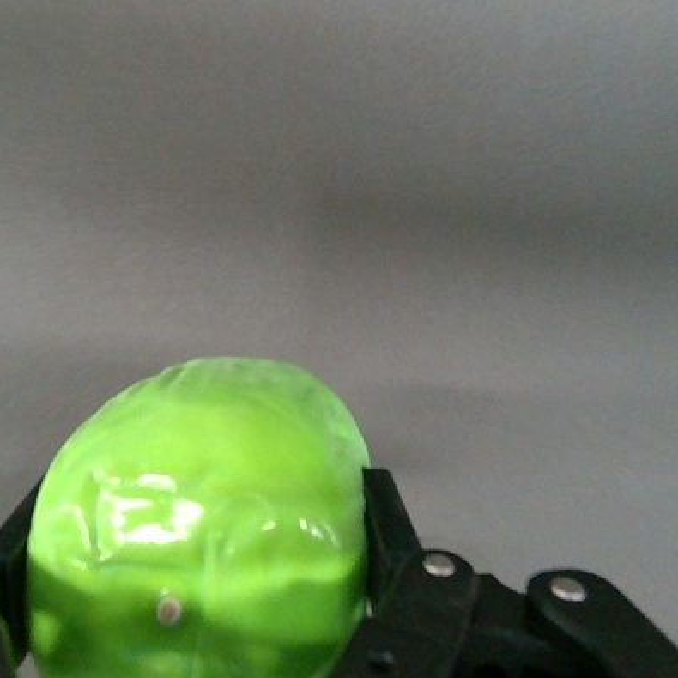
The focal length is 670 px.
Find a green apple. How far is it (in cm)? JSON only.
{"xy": [198, 548], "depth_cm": 11.2}
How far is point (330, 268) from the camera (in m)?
0.261
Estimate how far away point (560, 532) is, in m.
0.256
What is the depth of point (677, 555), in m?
0.254
